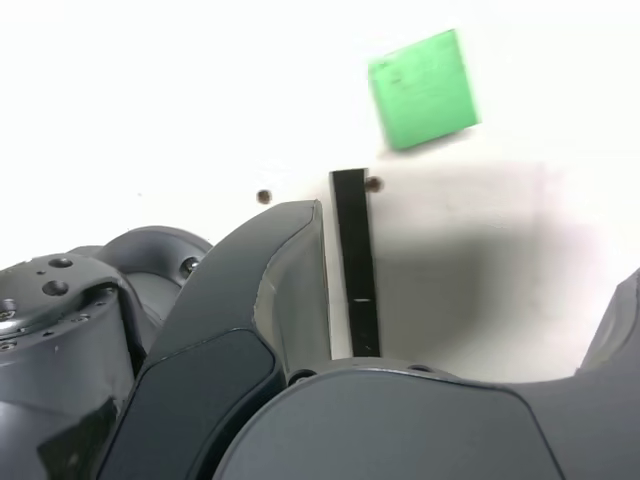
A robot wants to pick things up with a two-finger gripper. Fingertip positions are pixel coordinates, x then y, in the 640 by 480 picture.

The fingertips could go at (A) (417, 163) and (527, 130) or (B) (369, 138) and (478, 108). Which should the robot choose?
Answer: B

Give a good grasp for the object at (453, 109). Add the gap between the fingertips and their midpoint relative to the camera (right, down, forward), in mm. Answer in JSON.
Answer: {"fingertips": [[356, 117], [477, 71]], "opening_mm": 61, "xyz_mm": [49, -72, 193]}

